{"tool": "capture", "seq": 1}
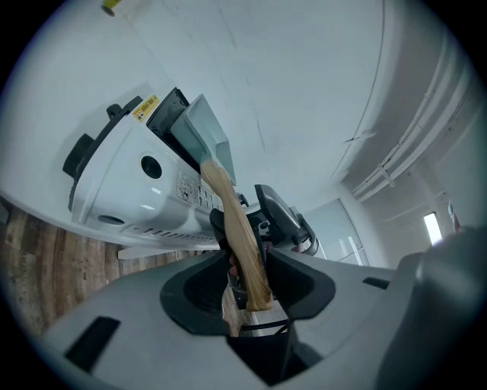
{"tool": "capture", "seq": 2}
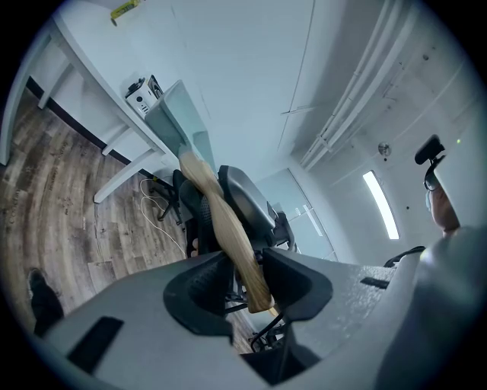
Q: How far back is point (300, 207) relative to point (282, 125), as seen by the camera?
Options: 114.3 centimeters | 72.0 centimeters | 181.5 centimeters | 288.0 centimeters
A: 72.0 centimeters
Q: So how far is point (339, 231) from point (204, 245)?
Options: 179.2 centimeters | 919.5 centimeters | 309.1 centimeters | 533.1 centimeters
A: 309.1 centimeters
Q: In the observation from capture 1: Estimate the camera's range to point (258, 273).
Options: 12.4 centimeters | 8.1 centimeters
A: 8.1 centimeters
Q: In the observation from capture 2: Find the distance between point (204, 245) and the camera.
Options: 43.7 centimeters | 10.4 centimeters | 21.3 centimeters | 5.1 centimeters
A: 10.4 centimeters
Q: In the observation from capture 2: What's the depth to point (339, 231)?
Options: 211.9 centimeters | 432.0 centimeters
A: 211.9 centimeters
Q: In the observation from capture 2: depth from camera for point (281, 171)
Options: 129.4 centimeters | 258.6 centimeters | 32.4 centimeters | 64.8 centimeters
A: 258.6 centimeters
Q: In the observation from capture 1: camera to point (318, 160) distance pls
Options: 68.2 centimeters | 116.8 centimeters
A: 116.8 centimeters
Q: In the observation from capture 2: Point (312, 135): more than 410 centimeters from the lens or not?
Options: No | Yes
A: No
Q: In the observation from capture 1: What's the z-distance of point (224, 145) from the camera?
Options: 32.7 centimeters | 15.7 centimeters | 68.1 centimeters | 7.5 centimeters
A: 32.7 centimeters
